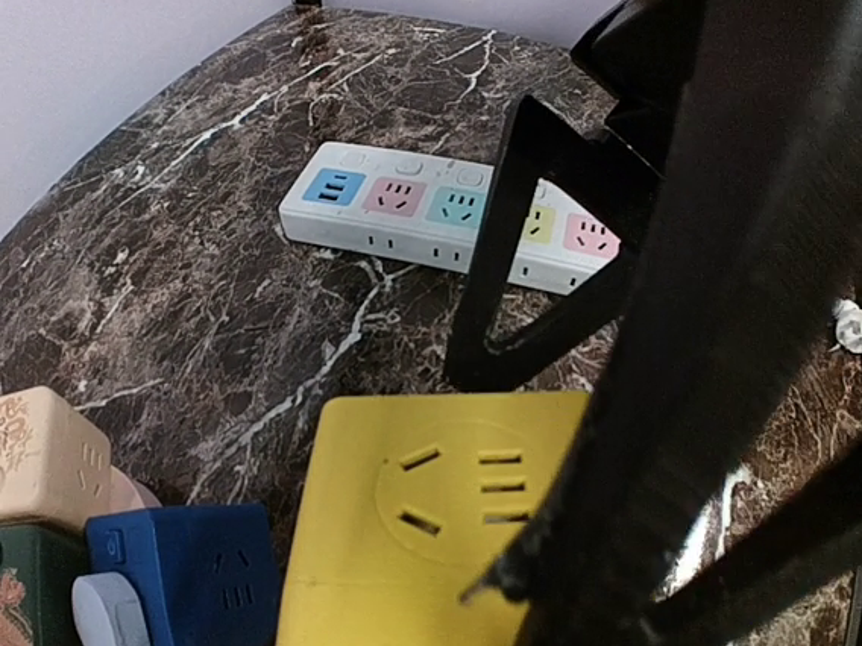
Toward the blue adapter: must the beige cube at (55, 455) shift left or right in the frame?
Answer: right
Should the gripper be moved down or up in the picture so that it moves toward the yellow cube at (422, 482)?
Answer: up
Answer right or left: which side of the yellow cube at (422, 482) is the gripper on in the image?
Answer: right
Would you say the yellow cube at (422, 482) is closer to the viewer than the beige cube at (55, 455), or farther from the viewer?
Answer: closer
